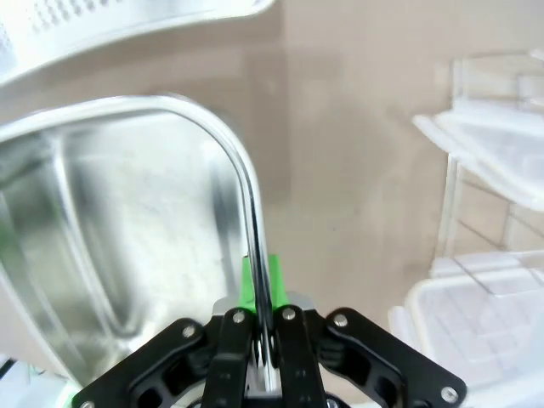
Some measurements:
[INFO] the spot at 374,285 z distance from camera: 0.297 metres
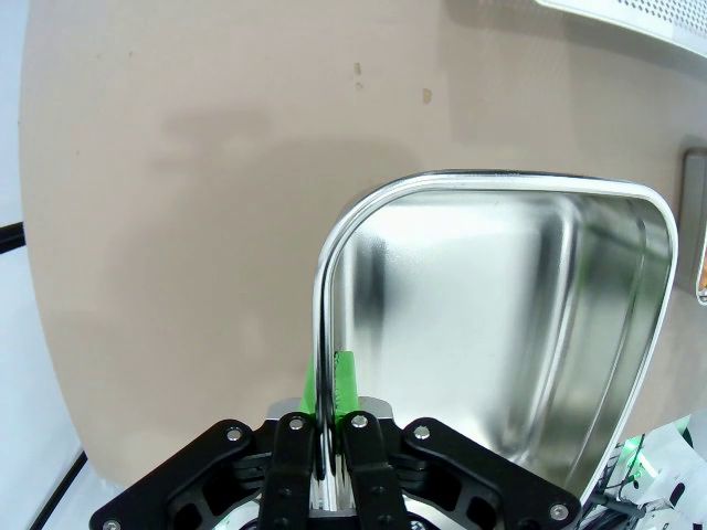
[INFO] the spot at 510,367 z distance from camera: 0.233 metres
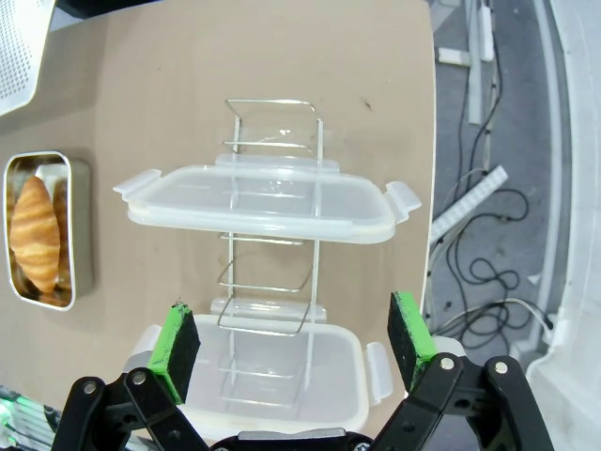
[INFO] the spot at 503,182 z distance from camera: 1.340 metres
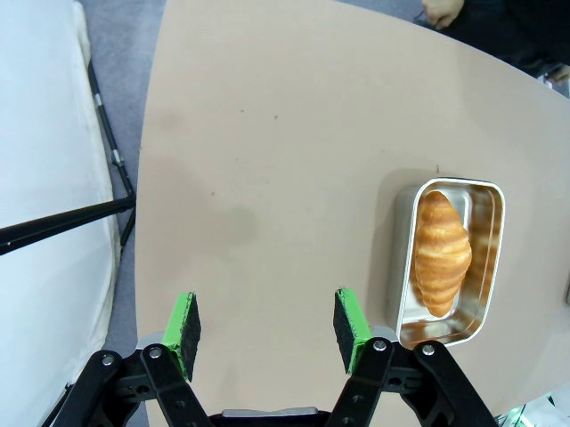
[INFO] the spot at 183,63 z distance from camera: 0.291 metres
